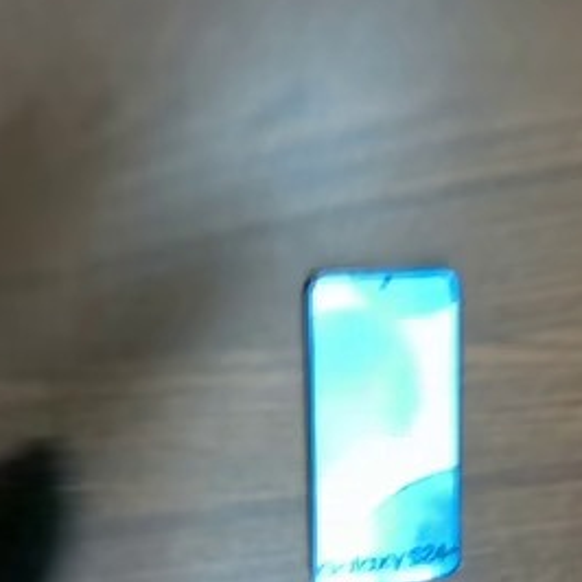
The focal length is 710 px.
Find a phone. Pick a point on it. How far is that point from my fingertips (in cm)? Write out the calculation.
Where the fingertips would meet: pixel (356, 476), depth ~ 9.5 cm
Phone: pixel (383, 313), depth ~ 34.0 cm
Ahead = object depth - fingertip depth = 34.0 - 9.5 = 24.5 cm
Right of the fingertips ~ 1.1 cm
Down from the fingertips ~ 0.9 cm
Distance = sqrt(ahead**2 + right**2 + down**2) = sqrt(24.5**2 + 1.1**2 + 0.9**2) = 24.5 cm
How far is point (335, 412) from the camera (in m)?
0.338
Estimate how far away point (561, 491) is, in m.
0.381
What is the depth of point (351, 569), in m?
0.346
